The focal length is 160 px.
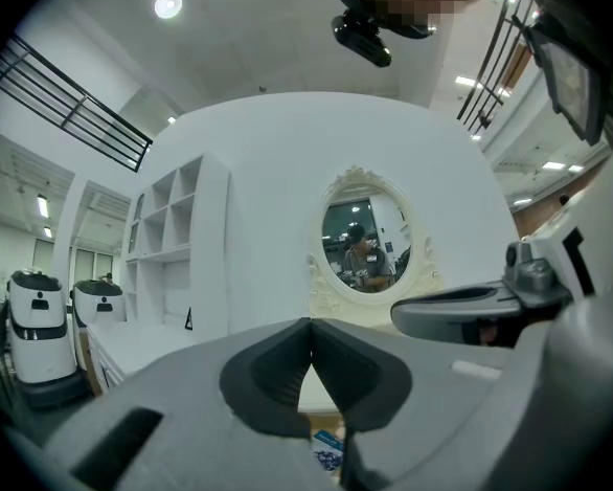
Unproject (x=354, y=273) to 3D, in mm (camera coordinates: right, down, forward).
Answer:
(230, 138, 742)

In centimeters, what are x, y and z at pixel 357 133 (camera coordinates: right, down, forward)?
(33.0, -73.3, 87.4)

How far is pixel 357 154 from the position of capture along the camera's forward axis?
0.842m

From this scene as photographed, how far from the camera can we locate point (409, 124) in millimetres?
811

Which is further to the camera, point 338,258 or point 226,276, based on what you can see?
point 226,276

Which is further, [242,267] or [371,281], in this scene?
[242,267]

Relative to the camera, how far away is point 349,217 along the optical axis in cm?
80.3

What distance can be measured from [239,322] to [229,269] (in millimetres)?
323

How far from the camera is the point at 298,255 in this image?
0.812 m

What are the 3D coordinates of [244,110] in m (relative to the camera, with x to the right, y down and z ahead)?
(-0.639, -1.369, 1.250)

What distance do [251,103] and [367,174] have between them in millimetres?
1507

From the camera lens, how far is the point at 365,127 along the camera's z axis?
87.2cm

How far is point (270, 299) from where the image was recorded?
0.808 m

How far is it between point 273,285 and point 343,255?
39.6 cm

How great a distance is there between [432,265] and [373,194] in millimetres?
472

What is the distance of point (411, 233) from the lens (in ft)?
2.320

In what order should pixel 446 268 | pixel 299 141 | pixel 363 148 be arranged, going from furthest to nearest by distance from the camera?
pixel 299 141 → pixel 363 148 → pixel 446 268

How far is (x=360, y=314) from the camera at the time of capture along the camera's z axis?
0.671 m

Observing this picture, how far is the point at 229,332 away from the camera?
83.5 centimetres

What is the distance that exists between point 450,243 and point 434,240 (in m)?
0.094

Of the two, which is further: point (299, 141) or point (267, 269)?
point (299, 141)

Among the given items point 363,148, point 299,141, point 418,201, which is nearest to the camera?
point 418,201

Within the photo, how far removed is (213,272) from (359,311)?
2.601ft
